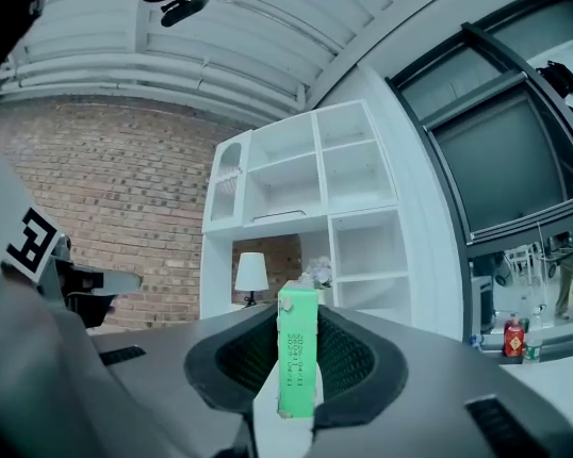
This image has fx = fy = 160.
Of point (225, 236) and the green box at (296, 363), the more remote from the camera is point (225, 236).
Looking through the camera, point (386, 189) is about 63.0cm away.
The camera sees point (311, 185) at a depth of 94.2cm.
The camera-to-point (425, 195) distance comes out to 58.1cm.
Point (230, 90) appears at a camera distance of 116.7cm.
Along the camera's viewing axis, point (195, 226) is 110.3cm out.
